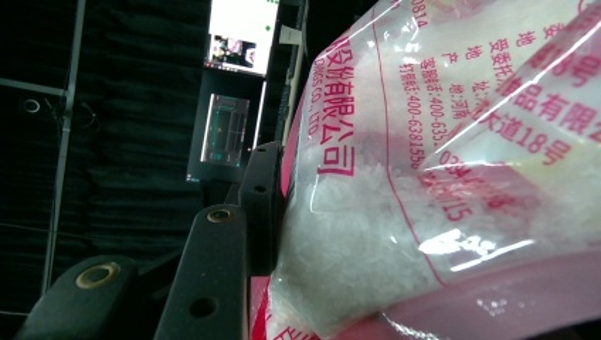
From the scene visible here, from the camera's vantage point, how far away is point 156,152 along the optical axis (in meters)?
1.956

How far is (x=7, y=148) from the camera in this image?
192.4 cm

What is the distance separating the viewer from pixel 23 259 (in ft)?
6.675

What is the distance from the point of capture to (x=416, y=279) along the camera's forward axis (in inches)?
3.00

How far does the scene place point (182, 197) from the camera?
6.564 feet

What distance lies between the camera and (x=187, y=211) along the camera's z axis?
201.5 cm

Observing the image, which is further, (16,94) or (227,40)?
(16,94)

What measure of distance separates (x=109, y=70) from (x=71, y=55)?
9.24 inches

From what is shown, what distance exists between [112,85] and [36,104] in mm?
487

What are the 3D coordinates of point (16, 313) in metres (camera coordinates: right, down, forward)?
(-1.917, 0.969, 2.070)

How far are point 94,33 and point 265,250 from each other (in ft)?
7.608

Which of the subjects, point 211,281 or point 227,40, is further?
point 227,40

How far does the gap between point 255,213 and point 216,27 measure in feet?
5.863

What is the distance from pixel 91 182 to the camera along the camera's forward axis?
196.6 cm

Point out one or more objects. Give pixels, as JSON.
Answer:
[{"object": "bag", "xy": [427, 176]}]

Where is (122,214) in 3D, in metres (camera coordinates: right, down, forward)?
(-1.164, 0.290, 2.005)

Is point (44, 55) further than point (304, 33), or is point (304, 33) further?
point (44, 55)

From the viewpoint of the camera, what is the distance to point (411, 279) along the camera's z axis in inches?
3.01
